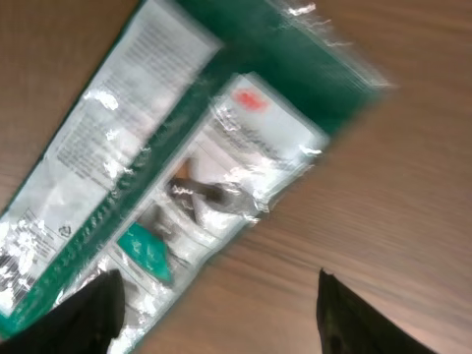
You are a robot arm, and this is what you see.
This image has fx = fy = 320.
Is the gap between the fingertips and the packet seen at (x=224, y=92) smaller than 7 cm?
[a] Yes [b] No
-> [b]
